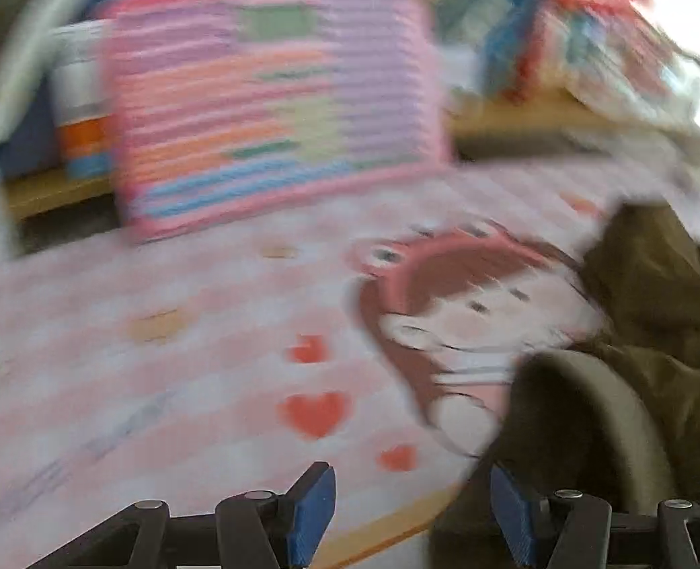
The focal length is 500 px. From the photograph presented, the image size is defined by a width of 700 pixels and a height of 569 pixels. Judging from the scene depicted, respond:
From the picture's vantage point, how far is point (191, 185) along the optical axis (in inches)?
15.73

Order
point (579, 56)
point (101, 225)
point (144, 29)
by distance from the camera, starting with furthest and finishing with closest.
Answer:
point (579, 56)
point (101, 225)
point (144, 29)

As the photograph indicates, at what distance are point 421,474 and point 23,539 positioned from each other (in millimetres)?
205

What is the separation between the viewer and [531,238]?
1.340ft

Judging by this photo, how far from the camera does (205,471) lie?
225 mm

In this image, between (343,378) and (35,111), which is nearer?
(343,378)

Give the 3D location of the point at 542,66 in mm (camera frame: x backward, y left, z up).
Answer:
(-587, -243, 297)

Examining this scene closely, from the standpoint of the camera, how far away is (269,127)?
42.1 cm

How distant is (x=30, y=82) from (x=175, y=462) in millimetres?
323

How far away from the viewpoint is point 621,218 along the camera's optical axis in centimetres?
34.1

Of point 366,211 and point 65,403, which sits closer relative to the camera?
point 65,403

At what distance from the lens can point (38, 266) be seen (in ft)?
1.225

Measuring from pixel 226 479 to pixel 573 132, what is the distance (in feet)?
1.898

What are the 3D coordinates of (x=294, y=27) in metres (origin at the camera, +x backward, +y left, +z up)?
(-0.415, 0.056, 0.236)

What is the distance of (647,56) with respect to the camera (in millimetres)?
574

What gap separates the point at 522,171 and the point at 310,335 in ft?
1.160

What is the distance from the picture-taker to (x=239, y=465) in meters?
0.228

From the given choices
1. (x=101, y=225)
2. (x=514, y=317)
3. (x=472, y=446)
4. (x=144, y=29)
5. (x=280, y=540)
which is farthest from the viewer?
(x=101, y=225)

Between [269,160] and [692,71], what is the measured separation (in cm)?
65.9

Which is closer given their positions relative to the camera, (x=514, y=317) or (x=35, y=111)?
(x=514, y=317)

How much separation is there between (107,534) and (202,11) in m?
0.422

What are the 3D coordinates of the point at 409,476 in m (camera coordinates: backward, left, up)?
(-0.223, -0.027, -0.090)

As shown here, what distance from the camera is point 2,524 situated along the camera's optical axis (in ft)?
0.620
